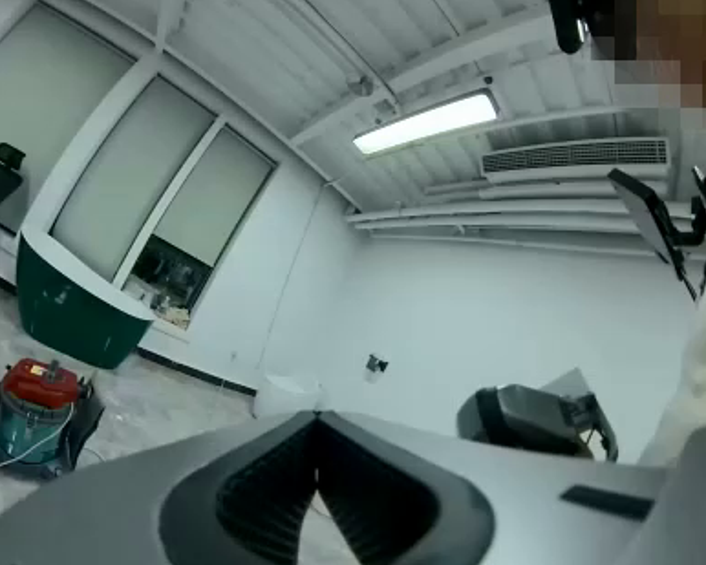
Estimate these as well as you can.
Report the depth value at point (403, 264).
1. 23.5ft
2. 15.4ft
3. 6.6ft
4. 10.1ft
4. 10.1ft
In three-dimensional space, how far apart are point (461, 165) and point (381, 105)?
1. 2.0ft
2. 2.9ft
2. 2.9ft
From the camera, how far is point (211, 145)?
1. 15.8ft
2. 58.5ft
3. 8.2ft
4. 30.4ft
3. 8.2ft
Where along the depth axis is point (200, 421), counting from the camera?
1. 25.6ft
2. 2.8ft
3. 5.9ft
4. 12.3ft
3. 5.9ft
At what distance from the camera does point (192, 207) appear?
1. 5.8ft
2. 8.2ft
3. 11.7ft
2. 8.2ft
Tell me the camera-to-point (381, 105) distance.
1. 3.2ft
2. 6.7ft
2. 6.7ft
